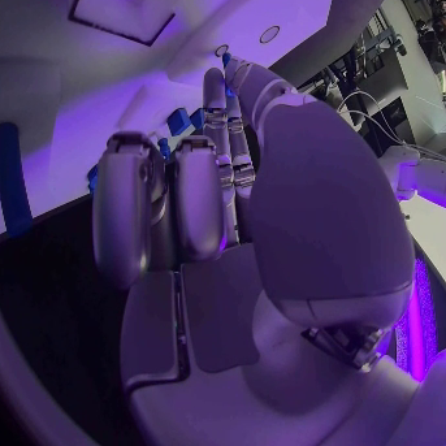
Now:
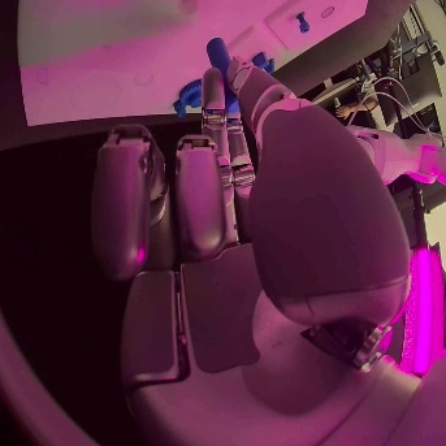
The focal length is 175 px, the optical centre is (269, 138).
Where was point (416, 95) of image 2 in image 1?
[383, 91]
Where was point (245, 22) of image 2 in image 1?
[131, 87]
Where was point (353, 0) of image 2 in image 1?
[306, 13]
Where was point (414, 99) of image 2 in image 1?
[380, 95]
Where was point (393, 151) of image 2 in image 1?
hidden
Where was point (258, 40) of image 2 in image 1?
[167, 98]
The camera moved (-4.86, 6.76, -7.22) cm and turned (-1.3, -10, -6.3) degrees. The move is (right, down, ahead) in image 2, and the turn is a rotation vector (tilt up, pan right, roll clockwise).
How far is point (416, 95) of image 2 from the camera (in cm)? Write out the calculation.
Same point in image 1: (383, 91)
Lens distortion: too large to triangulate
Depth by eye: about 121.0 cm
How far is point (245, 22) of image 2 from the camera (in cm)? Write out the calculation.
Same point in image 1: (131, 87)
Lens distortion: too large to triangulate
Depth by eye: about 19.0 cm
